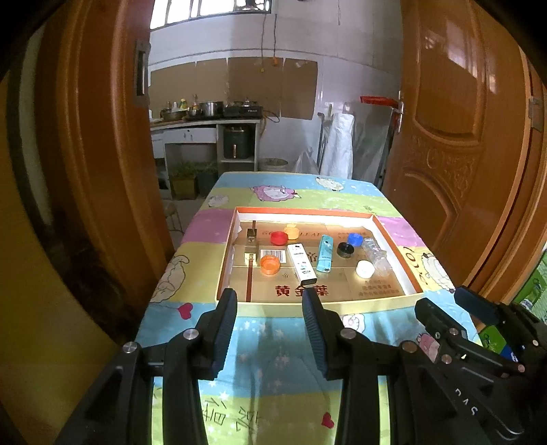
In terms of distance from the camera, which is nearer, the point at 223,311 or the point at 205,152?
the point at 223,311

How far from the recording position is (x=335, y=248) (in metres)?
0.363

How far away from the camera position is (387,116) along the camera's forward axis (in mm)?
1036

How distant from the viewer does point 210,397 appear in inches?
6.45

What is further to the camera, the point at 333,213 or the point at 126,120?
the point at 333,213

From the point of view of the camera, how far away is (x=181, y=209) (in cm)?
170.4

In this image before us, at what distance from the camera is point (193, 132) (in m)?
1.461

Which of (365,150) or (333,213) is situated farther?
(365,150)

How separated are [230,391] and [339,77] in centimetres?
236.2

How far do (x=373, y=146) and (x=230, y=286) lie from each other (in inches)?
62.23

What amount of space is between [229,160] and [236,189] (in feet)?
4.183

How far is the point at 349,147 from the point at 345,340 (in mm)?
1532

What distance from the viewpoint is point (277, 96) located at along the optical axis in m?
1.710

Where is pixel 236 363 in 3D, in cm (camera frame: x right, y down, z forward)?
(-3.8, 13.6, 20.0)

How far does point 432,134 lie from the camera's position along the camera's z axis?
0.597m

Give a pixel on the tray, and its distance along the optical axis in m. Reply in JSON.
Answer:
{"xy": [353, 306], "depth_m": 0.244}

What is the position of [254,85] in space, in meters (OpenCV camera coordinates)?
(-0.165, -1.496, 1.646)

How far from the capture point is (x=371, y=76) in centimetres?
150.0
